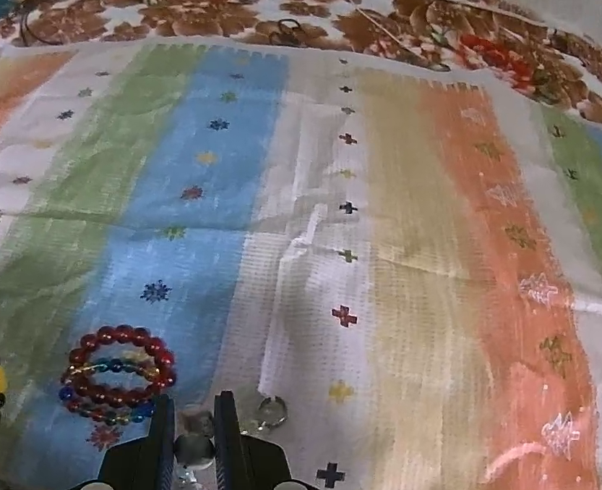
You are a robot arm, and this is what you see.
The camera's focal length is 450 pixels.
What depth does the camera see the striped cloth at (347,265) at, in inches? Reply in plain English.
The striped cloth at (347,265) lies at roughly 14 inches from the camera.
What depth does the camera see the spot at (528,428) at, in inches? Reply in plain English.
The spot at (528,428) lies at roughly 11 inches from the camera.
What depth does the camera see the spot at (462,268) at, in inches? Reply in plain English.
The spot at (462,268) lies at roughly 14 inches from the camera.
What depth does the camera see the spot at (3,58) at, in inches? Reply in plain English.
The spot at (3,58) lies at roughly 24 inches from the camera.
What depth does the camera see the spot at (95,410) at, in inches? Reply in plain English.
The spot at (95,410) lies at roughly 10 inches from the camera.
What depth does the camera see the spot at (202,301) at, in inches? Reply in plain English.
The spot at (202,301) lies at roughly 12 inches from the camera.
